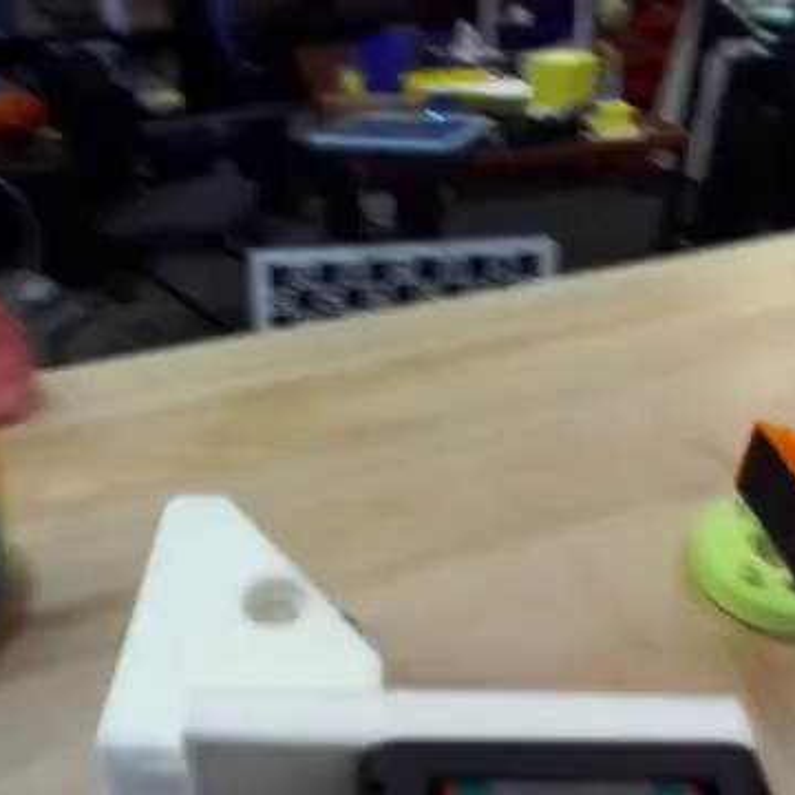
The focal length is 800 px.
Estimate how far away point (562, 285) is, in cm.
73.4
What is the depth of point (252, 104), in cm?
344.6
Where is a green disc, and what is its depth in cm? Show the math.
Location: (745, 581)
Endpoints: (704, 515), (779, 635)
Size in pixels = √((779 − 704)² + (635 − 515)²) = 142 px
Physical size ≈ 7.0 cm
Depth = focal length × physical size / size in pixels = 800 × 7.0 / 142 = 39.4 cm
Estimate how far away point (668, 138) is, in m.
1.582
